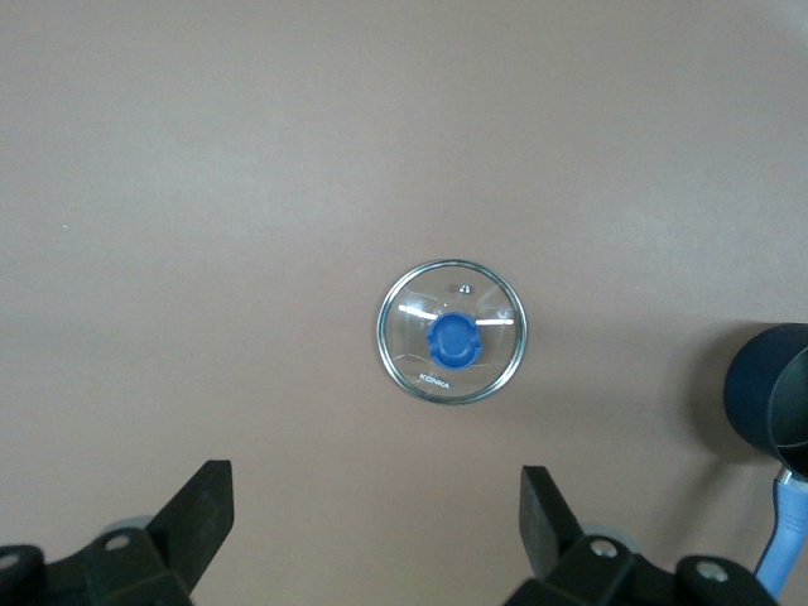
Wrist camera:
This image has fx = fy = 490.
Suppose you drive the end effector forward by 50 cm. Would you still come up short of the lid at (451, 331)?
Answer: No
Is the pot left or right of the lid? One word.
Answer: Right
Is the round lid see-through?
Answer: Yes, the round lid is see-through.
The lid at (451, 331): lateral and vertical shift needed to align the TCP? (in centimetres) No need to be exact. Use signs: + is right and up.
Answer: +6, +1
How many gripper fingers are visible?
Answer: There are two gripper fingers visible.
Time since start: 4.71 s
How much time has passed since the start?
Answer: 4.71 s have passed since the start.
